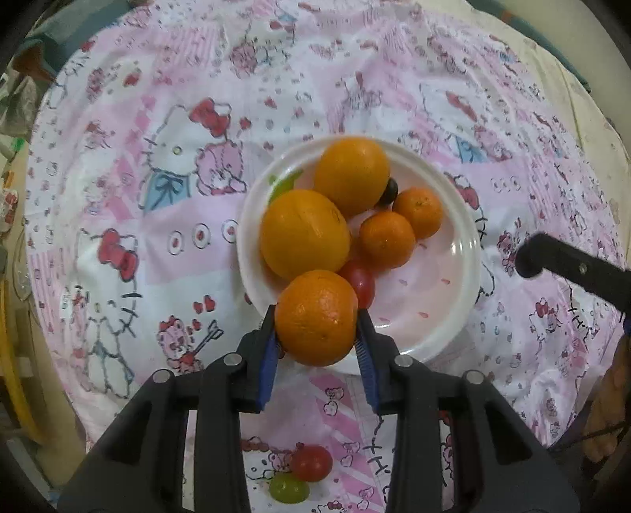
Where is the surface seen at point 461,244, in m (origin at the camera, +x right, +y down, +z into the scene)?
(0.129, -0.008, 0.190)

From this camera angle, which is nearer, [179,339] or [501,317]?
[179,339]

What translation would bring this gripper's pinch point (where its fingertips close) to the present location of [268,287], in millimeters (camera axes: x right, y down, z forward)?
(-33, -12, 30)

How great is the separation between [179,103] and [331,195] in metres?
0.210

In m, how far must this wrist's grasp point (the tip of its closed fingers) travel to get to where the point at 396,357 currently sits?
0.060

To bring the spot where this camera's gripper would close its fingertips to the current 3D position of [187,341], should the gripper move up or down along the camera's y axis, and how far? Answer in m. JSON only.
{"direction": "down", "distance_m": 0.028}

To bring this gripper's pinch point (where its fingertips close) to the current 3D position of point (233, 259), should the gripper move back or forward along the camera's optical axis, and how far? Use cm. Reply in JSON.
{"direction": "forward", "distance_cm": 3.7}

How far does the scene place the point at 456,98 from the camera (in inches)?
9.93

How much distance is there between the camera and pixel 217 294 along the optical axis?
0.159 meters

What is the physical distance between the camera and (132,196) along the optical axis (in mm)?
164

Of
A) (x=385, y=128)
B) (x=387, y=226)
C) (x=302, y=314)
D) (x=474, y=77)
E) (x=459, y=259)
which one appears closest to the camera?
(x=302, y=314)

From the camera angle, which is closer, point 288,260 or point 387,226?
point 288,260

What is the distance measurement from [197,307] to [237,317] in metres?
0.030

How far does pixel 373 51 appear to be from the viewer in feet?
0.763

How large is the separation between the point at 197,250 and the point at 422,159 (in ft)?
0.687

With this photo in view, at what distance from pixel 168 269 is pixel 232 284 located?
0.170ft

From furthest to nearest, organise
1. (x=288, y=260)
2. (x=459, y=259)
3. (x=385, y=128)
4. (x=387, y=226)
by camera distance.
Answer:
1. (x=385, y=128)
2. (x=459, y=259)
3. (x=387, y=226)
4. (x=288, y=260)

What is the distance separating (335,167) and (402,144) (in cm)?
11.0

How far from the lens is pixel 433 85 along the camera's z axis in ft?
0.842

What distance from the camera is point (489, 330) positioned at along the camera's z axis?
17.9cm

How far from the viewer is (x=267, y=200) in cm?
17.7

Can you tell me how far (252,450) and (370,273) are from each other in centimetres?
16.6

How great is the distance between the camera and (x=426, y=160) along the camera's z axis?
0.663ft

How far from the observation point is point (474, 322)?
18.0 cm

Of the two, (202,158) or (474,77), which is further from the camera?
(474,77)

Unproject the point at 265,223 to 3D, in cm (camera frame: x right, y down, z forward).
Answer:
(-3.2, -1.8, 14.6)

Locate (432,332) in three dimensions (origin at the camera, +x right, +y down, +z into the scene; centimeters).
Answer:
(8.8, 6.0, 16.4)
